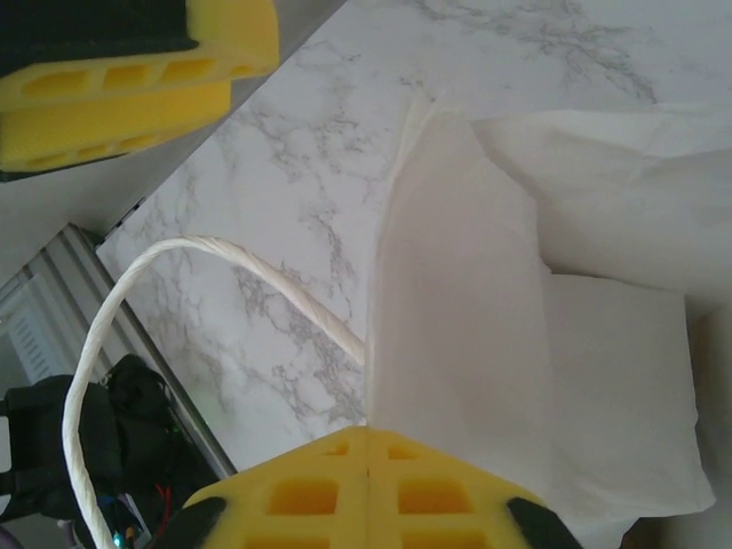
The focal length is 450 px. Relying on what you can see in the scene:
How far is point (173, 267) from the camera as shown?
48.3 cm

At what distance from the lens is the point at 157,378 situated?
0.421 m

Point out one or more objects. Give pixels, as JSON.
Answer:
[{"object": "smooth white paper bag", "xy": [458, 320]}]

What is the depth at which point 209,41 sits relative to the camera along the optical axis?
3.02 inches

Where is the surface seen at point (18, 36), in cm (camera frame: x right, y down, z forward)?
(-4.7, -3.3, 6.0)

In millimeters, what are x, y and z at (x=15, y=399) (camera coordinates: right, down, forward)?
(-225, 78, 286)

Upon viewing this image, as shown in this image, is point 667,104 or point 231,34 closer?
point 231,34

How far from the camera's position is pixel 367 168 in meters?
0.448

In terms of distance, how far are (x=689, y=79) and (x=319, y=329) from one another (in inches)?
15.11

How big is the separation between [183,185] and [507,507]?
52.9 cm

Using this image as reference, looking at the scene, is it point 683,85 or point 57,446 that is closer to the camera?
point 57,446

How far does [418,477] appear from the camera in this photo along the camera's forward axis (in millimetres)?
70

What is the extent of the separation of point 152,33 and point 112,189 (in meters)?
0.569

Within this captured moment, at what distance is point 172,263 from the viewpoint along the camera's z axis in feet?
1.589

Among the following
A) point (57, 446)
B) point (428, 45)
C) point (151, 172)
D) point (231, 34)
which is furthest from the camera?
point (151, 172)

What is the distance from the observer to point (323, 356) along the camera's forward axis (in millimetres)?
399

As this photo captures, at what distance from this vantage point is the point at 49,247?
55.1 centimetres

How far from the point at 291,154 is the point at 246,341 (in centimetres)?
20.3
